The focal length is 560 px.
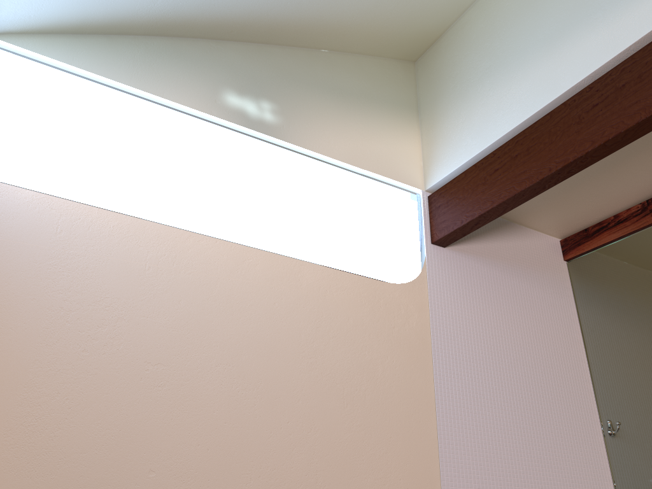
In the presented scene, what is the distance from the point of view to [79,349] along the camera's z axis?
178 cm

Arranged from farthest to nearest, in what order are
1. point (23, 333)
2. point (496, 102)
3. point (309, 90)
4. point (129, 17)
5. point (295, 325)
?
point (309, 90) → point (496, 102) → point (129, 17) → point (295, 325) → point (23, 333)

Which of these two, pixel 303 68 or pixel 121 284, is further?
pixel 303 68

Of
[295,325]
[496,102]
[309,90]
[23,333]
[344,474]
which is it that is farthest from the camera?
[309,90]

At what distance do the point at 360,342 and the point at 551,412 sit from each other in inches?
43.3

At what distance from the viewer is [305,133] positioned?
272 cm

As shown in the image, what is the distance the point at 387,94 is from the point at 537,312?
146 cm

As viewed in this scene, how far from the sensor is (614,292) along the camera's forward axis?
3.01 metres

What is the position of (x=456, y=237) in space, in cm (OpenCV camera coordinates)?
(63, -14, 274)

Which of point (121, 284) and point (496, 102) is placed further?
point (496, 102)

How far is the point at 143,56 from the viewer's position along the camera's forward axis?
8.01 ft

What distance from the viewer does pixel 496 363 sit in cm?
269

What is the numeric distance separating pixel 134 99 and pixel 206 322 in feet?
3.36

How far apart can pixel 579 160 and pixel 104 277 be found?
5.90 ft

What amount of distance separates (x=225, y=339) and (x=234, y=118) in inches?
41.5

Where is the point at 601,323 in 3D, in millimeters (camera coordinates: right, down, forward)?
(1475, 304, 3022)

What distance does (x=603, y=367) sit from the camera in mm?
2948

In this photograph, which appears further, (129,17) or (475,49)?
(475,49)

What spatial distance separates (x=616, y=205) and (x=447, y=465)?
1734mm

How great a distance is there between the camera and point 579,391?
9.53 ft

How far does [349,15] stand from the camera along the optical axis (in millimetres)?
2893

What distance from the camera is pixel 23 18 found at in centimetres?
212

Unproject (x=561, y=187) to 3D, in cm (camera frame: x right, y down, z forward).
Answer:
(121, -41, 291)
